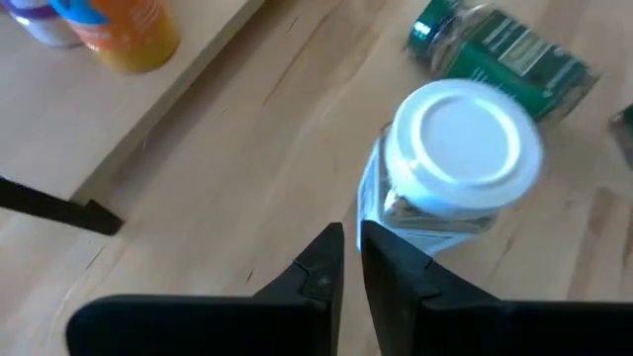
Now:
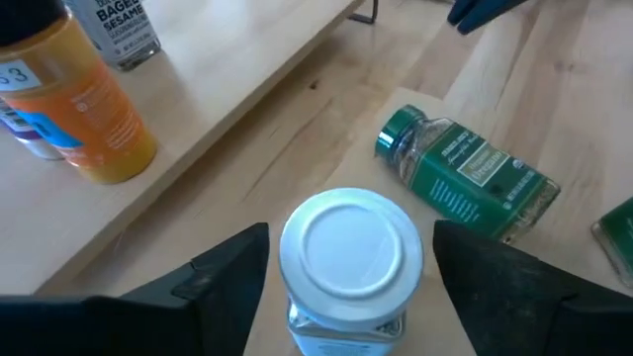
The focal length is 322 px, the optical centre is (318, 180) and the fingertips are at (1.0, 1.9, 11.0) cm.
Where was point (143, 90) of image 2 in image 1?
out of view
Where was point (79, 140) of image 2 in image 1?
[104, 16]
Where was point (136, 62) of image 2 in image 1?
out of view
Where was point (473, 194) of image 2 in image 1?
[513, 82]
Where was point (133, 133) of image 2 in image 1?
[156, 14]
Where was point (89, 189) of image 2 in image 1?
[112, 79]
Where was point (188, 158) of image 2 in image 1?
[214, 47]
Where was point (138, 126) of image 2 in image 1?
[160, 7]
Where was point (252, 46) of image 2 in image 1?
out of view
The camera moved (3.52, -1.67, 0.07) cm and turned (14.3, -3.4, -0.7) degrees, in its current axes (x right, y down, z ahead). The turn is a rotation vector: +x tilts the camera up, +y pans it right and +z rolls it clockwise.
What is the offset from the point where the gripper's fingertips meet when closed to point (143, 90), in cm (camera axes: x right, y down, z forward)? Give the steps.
Same point in image 1: out of view, so can't triangulate
Depth by eye ≈ 24.6 cm
Right of the camera ≈ -13.5 cm
Down from the camera ≈ -7.0 cm
From the fingertips = (right, down, depth) − fingertips = (-13.5, -7.0, 24.6) − (1.0, 1.9, 11.0) = (-14.5, -8.9, 13.6) cm
Between the fingers? no
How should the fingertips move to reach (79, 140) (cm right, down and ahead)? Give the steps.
Same point in image 1: (104, 16)
Lens distortion: small
With the camera's turn undone = (104, 16) rotated by (-14.3, 3.4, 0.7) degrees = (149, 109)
Disparity in x = 149 − 79 = 70 px
Pixels from centre = 149 − 318 = -169 px
Depth = (focal length × move right − pixels from centre × move ahead) ÷ disparity = (322 × 3.52 − (-169) × 0.07) ÷ 70 = (1133.44 − (-11.83)) ÷ 70 = 1145.27 ÷ 70 = 16.4 cm
Right of the camera ≈ -12.4 cm
Down from the camera ≈ -2.0 cm
From the fingertips = (right, down, depth) − fingertips = (-12.4, -2.0, 16.4) − (1.0, 1.9, 11.0) = (-13.4, -3.9, 5.4) cm
Between the fingers? no
